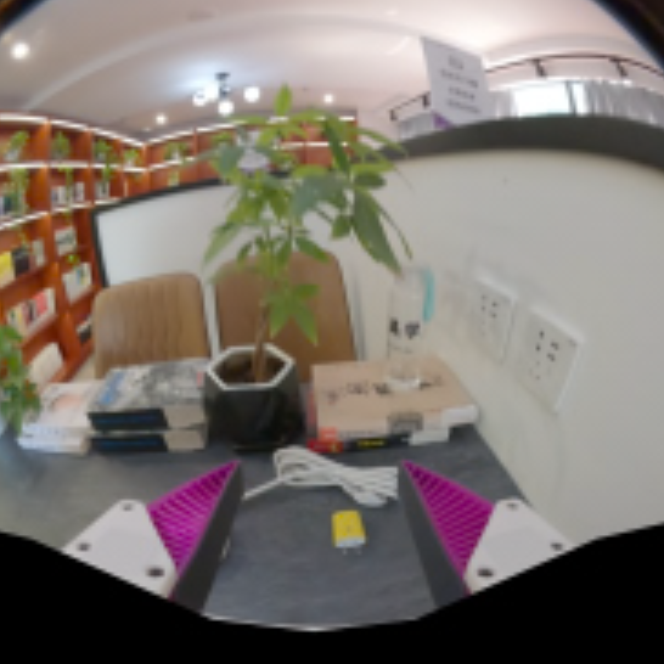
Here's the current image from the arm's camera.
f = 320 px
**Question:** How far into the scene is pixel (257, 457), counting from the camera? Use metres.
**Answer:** Estimated at 0.420 metres.

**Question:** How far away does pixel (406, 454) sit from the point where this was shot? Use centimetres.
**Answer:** It's roughly 42.0 centimetres from the lens.

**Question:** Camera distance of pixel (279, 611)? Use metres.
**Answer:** Roughly 0.217 metres.

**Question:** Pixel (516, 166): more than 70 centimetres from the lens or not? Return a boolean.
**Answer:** False

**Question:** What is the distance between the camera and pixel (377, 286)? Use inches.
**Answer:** Somewhere near 35.6 inches.

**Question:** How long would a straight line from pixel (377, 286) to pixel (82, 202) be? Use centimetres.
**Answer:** roughly 309.9 centimetres

